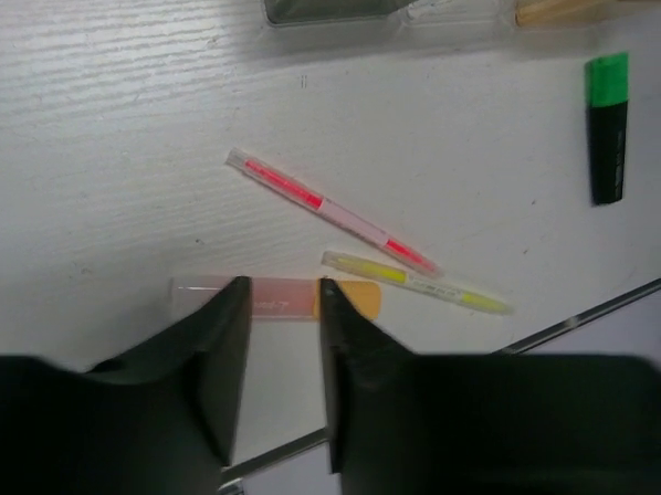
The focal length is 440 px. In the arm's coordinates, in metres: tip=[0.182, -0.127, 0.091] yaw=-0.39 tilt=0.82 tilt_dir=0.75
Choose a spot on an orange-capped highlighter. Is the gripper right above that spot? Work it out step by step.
Orange-capped highlighter: pixel (279, 297)
Where the gripper would land: (224, 248)
Offset right in the picture ≈ 0.028 m
Offset up in the picture ≈ -0.028 m
Picture right, in the arm's axes = (cos(yaw), sin(yaw)) = (cos(-0.39), sin(-0.39)) = (0.925, -0.380)
Picture up, in the arm's axes = (-sin(yaw), cos(yaw)) = (0.380, 0.925)
Move = offset right × picture right + offset up × picture up = 0.028 × (0.925, -0.380) + (-0.028) × (0.380, 0.925) = (0.015, -0.037) m
Goal = tip + move = (0.182, -0.127) + (0.015, -0.037) = (0.197, -0.164) m
Distance to move = √(0.015² + (-0.037)²) = 0.040 m
Lined up (within 0.02 m)? 0.040 ≥ 0.02, so no
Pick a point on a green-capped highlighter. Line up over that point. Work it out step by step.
Green-capped highlighter: pixel (606, 73)
Where the gripper would land: (224, 248)
Offset right in the picture ≈ 0.261 m
Offset up in the picture ≈ 0.104 m
Picture right, in the arm's axes = (cos(yaw), sin(yaw)) = (cos(-0.39), sin(-0.39)) = (0.925, -0.380)
Picture up, in the arm's axes = (-sin(yaw), cos(yaw)) = (0.380, 0.925)
Move = offset right × picture right + offset up × picture up = 0.261 × (0.925, -0.380) + 0.104 × (0.380, 0.925) = (0.281, -0.003) m
Goal = tip + move = (0.182, -0.127) + (0.281, -0.003) = (0.463, -0.130) m
Distance to move = √(0.281² + (-0.003)²) = 0.281 m
Lined up already (within 0.02 m)? 0.281 ≥ 0.02, so no
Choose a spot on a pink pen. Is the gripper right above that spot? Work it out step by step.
Pink pen: pixel (249, 165)
Where the gripper would land: (224, 248)
Offset right in the picture ≈ 0.013 m
Offset up in the picture ≈ 0.042 m
Picture right, in the arm's axes = (cos(yaw), sin(yaw)) = (cos(-0.39), sin(-0.39)) = (0.925, -0.380)
Picture up, in the arm's axes = (-sin(yaw), cos(yaw)) = (0.380, 0.925)
Move = offset right × picture right + offset up × picture up = 0.013 × (0.925, -0.380) + 0.042 × (0.380, 0.925) = (0.028, 0.034) m
Goal = tip + move = (0.182, -0.127) + (0.028, 0.034) = (0.210, -0.093) m
Distance to move = √(0.028² + 0.034²) = 0.044 m
Lined up (within 0.02 m)? 0.044 ≥ 0.02, so no
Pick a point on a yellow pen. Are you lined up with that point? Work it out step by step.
Yellow pen: pixel (357, 266)
Where the gripper would land: (224, 248)
Offset right in the picture ≈ 0.077 m
Offset up in the picture ≈ -0.016 m
Picture right, in the arm's axes = (cos(yaw), sin(yaw)) = (cos(-0.39), sin(-0.39)) = (0.925, -0.380)
Picture up, in the arm's axes = (-sin(yaw), cos(yaw)) = (0.380, 0.925)
Move = offset right × picture right + offset up × picture up = 0.077 × (0.925, -0.380) + (-0.016) × (0.380, 0.925) = (0.065, -0.044) m
Goal = tip + move = (0.182, -0.127) + (0.065, -0.044) = (0.247, -0.171) m
Distance to move = √(0.065² + (-0.044)²) = 0.078 m
Lined up (within 0.02 m)? 0.078 ≥ 0.02, so no
